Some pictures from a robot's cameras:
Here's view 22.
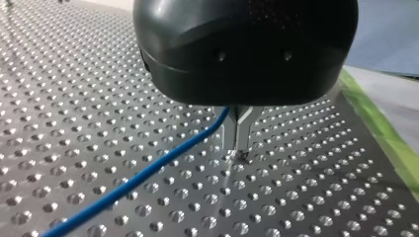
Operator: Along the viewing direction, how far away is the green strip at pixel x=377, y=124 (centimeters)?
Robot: 37.6 centimetres.
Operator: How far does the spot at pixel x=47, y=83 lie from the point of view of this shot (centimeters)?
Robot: Estimated at 29.1 centimetres.
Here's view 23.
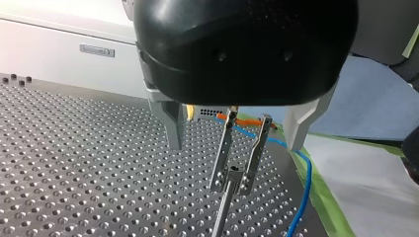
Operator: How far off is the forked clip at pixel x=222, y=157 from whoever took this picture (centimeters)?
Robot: Looks like 21.0 centimetres.
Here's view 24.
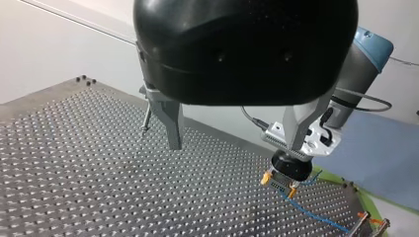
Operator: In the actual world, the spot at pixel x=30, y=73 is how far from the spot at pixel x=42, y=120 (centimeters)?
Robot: Somewhere around 98.5 centimetres.
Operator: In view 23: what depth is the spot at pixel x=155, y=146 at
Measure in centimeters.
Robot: It's roughly 47.9 centimetres from the lens.
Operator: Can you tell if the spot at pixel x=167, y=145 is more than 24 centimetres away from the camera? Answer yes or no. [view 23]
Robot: yes
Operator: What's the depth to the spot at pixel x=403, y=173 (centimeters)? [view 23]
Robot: I'd estimate 63.6 centimetres.
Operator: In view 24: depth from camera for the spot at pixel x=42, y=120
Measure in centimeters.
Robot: I'd estimate 59.3 centimetres.
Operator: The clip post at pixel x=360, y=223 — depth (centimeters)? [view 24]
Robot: Roughly 36.4 centimetres.
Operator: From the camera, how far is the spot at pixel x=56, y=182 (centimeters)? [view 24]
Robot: Close to 46.1 centimetres.
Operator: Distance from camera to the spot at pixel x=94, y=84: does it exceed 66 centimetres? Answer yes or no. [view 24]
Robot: yes
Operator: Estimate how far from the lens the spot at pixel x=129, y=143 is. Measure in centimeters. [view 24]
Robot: Maybe 62.8 centimetres.
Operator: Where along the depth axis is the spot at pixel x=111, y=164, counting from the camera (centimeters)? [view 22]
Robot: The depth is 20.9 centimetres.
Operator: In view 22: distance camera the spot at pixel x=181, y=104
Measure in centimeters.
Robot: The depth is 30.9 centimetres.
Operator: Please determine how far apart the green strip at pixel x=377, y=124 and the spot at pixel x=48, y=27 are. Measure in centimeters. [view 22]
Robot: I'd say 47.0 centimetres.
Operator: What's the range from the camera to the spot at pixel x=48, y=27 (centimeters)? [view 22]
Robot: Depth: 43.7 centimetres.
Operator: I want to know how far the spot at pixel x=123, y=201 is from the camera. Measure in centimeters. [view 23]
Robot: It's roughly 34.6 centimetres from the lens.
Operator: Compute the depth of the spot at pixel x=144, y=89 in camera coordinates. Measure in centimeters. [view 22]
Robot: The camera is 32.3 centimetres from the spot at pixel x=144, y=89.
